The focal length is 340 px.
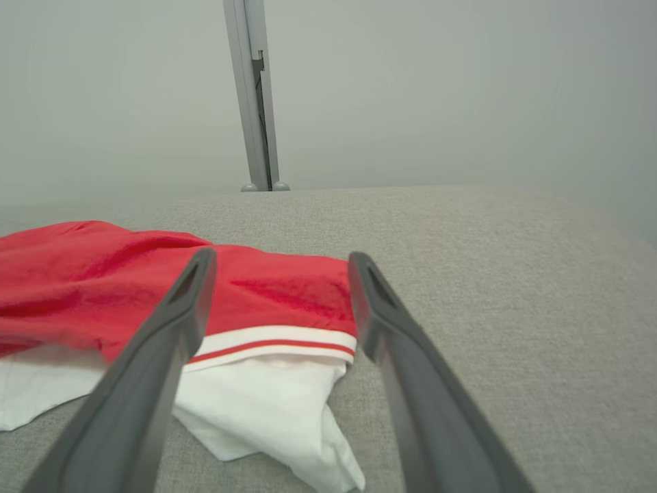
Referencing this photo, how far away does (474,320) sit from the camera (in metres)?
0.250

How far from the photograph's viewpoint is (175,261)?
234mm

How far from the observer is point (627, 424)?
193mm

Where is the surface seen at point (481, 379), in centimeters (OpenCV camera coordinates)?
(9.1, 8.0, 21.2)

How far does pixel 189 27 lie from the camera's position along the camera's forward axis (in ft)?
1.797

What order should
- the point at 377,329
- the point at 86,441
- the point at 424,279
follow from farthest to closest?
1. the point at 424,279
2. the point at 377,329
3. the point at 86,441

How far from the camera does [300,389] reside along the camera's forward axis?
17.0cm

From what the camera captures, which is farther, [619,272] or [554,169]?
[554,169]

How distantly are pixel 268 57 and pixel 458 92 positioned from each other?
0.347 m

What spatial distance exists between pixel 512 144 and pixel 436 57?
0.751 feet

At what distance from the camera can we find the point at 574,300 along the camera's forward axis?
0.268 m

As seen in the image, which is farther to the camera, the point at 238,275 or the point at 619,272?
the point at 619,272

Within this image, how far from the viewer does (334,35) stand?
56.8cm

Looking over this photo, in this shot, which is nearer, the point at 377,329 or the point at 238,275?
the point at 377,329

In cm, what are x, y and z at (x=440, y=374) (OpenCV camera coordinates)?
(2.3, 2.7, 7.3)

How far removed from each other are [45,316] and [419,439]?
0.778 feet

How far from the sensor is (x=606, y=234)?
34.6 centimetres

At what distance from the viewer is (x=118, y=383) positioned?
5.9cm

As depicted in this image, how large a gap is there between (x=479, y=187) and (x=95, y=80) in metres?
0.699

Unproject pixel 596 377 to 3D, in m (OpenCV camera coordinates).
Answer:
(0.160, 0.079, 0.215)

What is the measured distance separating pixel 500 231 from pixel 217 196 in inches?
12.77

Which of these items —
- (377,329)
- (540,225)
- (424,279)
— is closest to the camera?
(377,329)

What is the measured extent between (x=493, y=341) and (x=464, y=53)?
0.540 metres
